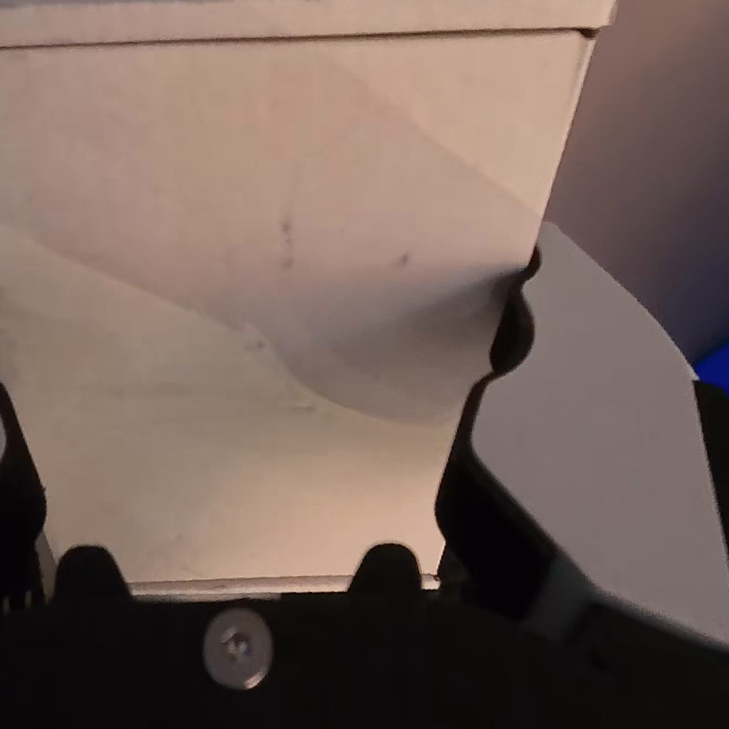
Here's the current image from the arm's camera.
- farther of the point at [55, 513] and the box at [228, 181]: The point at [55, 513]
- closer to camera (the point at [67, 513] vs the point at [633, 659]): The point at [633, 659]
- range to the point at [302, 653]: 56 mm
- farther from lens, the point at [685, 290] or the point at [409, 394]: The point at [685, 290]
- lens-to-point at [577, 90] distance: 91 mm
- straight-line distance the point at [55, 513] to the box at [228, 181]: 102 mm
